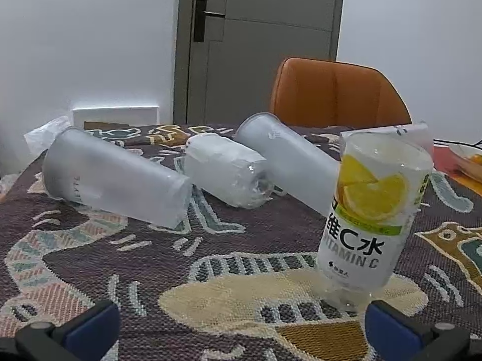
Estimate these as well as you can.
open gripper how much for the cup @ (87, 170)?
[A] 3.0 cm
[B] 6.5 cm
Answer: B
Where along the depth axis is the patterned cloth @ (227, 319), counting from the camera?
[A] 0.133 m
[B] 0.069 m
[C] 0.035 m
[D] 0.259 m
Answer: D
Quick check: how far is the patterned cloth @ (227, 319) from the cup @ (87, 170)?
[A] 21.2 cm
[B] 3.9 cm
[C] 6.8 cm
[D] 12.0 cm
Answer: A
